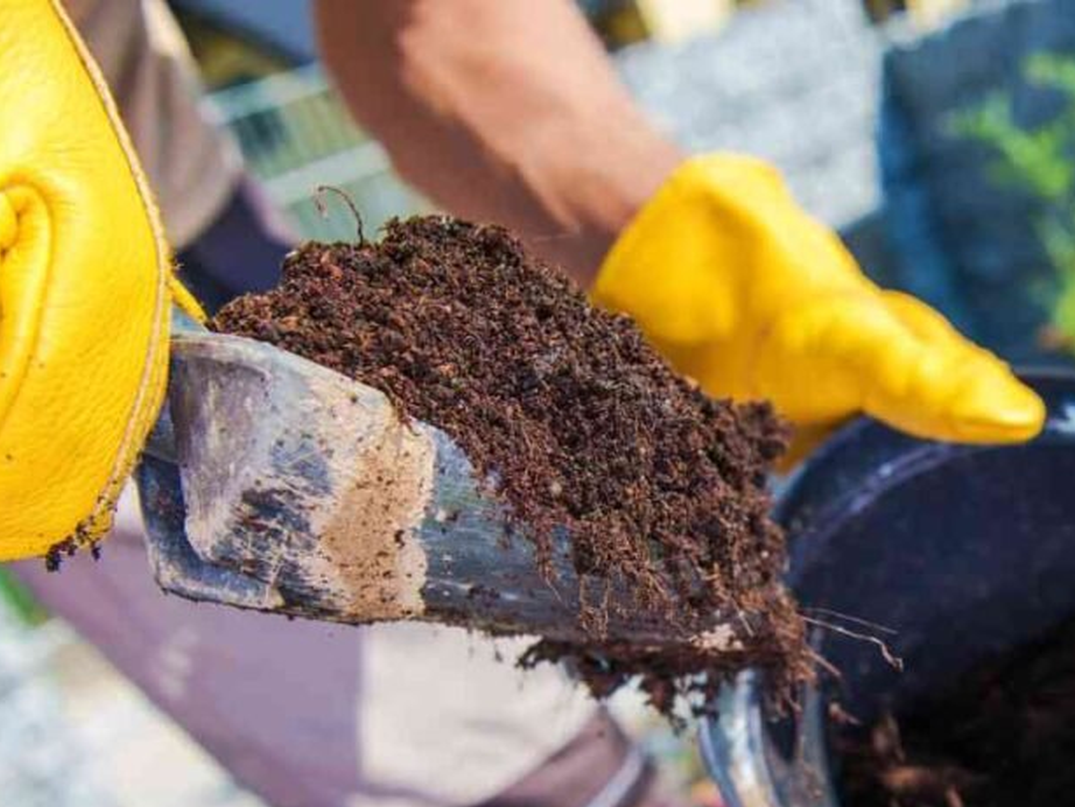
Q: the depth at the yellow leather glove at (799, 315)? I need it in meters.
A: Around 0.742 m.
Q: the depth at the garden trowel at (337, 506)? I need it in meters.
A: Around 0.584 m.
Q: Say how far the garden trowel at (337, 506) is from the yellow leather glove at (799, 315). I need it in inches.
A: Somewhere around 9.1 in.
